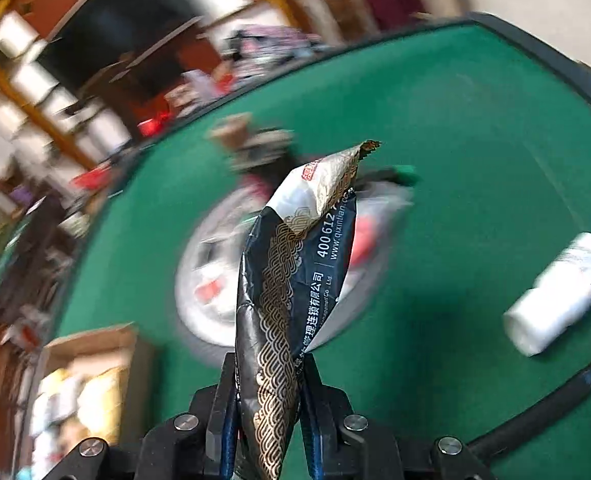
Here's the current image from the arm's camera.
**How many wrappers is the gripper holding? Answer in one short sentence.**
The gripper is holding one wrapper.

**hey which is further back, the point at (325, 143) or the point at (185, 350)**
When the point at (325, 143) and the point at (185, 350) are compared by camera distance, the farther is the point at (325, 143).

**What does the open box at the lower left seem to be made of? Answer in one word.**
Cardboard

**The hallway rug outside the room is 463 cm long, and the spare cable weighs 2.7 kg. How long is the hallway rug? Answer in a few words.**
463 cm

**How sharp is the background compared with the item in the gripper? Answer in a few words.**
Much blurrier than the item.

